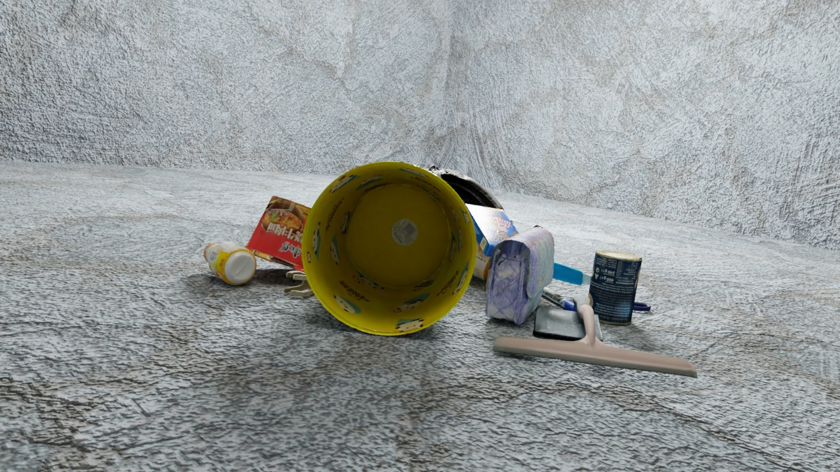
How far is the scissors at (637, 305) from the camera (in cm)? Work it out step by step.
Edges: (548, 300), (650, 310)
Real size across the view ≈ 18.8 cm
Size in the image = √((650 − 548)² + (310 − 300)²) = 102 px
Focal length ≈ 600 px
Depth = focal length × real size ÷ size in the image = 600 × 18.8 ÷ 102 = 110.6 cm
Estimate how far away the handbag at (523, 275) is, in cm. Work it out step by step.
Edges: (536, 225), (516, 325)
Real size across the view ≈ 16.2 cm
Size in the image = √((536 − 516)² + (325 − 225)²) = 102 px
Depth = focal length × real size ÷ size in the image = 600 × 16.2 ÷ 102 = 95.3 cm
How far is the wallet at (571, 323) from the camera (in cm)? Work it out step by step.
Edges: (534, 323), (600, 330)
Real size across the view ≈ 10.1 cm
Size in the image = √((600 − 534)² + (330 − 323)²) = 66 px
Depth = focal length × real size ÷ size in the image = 600 × 10.1 ÷ 66 = 91.8 cm
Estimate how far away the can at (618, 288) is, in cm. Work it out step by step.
Edges: (619, 251), (607, 323)
Real size across the view ≈ 12.0 cm
Size in the image = √((619 − 607)² + (323 − 251)²) = 73 px
Depth = focal length × real size ÷ size in the image = 600 × 12.0 ÷ 73 = 98.6 cm
